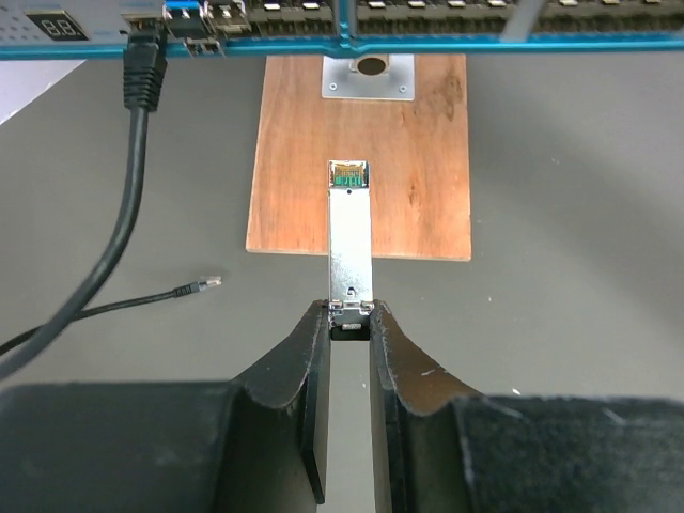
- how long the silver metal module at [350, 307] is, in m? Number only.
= 0.055
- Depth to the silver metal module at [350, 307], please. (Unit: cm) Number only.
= 13.2
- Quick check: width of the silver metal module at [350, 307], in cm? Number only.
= 1.3
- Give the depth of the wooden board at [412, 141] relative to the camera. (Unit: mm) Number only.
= 438
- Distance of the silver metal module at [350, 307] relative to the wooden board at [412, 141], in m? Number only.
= 0.342
